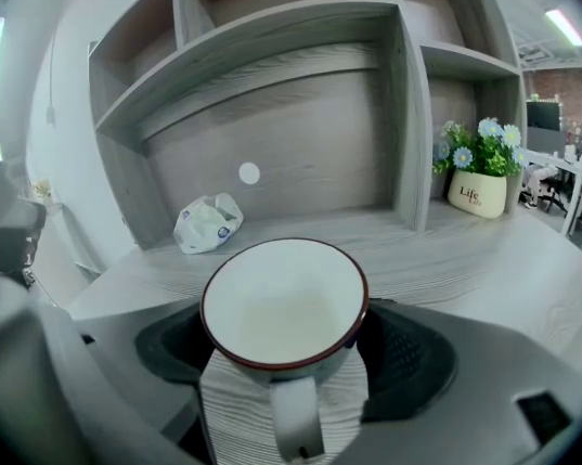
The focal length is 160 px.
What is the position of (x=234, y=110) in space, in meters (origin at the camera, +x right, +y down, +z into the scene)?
(-0.118, -0.254, 0.275)

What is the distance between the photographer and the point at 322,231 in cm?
29.6

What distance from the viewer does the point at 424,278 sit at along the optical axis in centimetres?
16.2

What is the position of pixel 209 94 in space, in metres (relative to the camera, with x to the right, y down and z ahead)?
(-0.171, -0.285, 0.250)

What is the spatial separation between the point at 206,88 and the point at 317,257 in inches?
15.61

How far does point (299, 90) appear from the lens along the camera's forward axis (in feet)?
0.804

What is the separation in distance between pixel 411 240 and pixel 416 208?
51 millimetres

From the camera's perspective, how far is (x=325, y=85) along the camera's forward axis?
234mm

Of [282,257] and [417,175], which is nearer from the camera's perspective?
[282,257]

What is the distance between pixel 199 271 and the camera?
0.253 m

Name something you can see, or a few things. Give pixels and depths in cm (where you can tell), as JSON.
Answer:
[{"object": "shelf", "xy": [254, 52]}, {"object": "cup", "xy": [284, 307]}, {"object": "upright divider", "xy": [408, 128], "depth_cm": 19.0}]

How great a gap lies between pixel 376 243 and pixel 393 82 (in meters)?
0.266

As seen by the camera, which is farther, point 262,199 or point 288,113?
point 262,199

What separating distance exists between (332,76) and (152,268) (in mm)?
530

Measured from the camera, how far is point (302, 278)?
7.8 cm

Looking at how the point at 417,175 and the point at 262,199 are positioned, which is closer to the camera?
the point at 417,175

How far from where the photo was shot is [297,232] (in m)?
0.311

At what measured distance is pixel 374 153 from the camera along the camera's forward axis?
0.956ft
